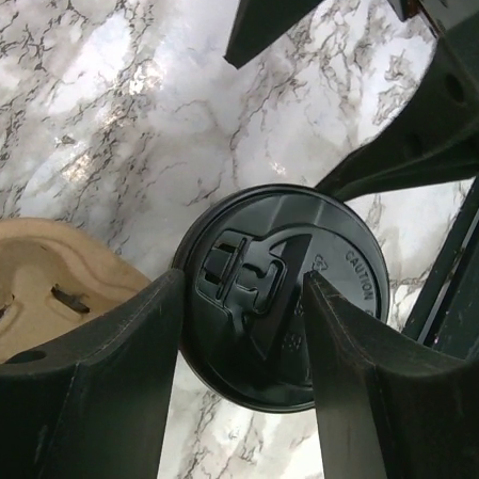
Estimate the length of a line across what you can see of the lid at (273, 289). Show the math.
Actual span ≈ 8.5 cm
Edge pixels: (201, 380), (343, 203)
Apparent span = √((343 − 201)² + (380 − 203)²) = 227 px
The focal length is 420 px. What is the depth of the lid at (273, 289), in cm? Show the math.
Depth = focal length × actual span ÷ apparent span = 420 × 8.5 ÷ 227 = 15.7 cm
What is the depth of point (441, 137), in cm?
11.7
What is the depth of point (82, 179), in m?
0.241
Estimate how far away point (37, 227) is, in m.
0.169
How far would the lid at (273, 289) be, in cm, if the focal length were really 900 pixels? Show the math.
Depth = focal length × actual span ÷ apparent span = 900 × 8.5 ÷ 227 = 33.7 cm
